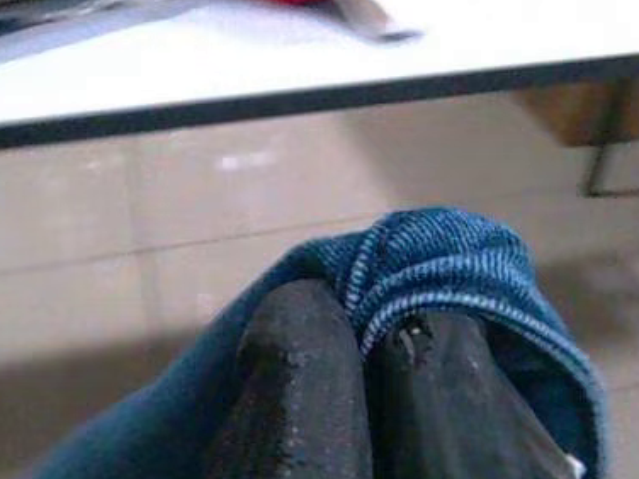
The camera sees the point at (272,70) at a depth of 373 mm.
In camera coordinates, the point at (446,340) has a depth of 75 mm.
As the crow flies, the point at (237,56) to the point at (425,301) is 323 mm.
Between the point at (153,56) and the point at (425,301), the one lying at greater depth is the point at (153,56).
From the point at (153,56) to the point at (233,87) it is 54 mm.
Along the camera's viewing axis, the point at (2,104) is 336 mm out.
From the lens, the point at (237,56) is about 383 mm away.
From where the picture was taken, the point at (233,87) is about 358 mm away.
